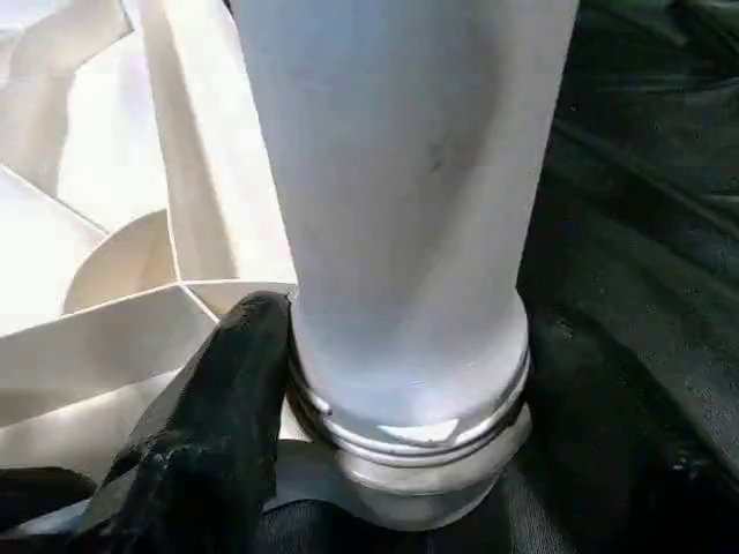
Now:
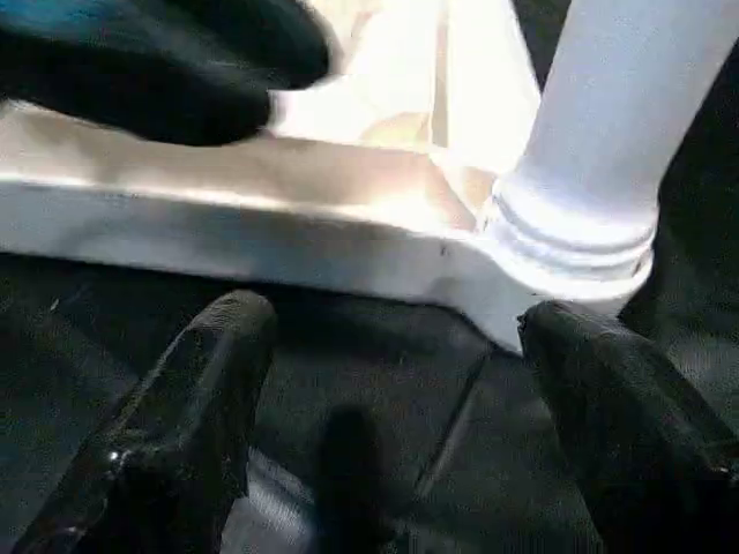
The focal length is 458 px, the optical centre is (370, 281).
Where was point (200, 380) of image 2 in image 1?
on the gripper
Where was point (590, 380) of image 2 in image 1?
on the gripper
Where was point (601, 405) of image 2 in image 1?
on the gripper
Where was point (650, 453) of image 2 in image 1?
on the gripper
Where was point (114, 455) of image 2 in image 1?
on the gripper
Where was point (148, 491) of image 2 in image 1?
on the gripper
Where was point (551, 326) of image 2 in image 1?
on the gripper
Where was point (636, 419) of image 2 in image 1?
on the gripper
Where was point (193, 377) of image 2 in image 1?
on the gripper
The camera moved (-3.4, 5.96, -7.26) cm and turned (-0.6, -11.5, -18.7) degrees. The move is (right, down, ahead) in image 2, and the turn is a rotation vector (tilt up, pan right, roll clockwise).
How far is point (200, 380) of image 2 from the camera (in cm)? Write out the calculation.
Same point in image 1: it moves with the camera, so can't triangulate
Depth ≈ 7.2 cm
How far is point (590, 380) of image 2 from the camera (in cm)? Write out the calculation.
Same point in image 1: it moves with the camera, so can't triangulate
Depth ≈ 7.6 cm
